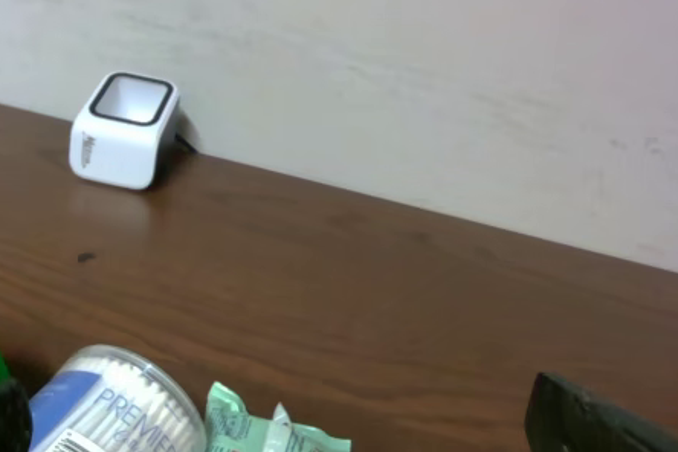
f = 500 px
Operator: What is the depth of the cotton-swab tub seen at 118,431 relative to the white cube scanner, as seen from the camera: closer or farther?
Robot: Closer.
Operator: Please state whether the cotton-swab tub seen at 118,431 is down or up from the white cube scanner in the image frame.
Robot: Down.
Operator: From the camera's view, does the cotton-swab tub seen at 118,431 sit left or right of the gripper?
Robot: Left.
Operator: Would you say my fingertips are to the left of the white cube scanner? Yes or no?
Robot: No.
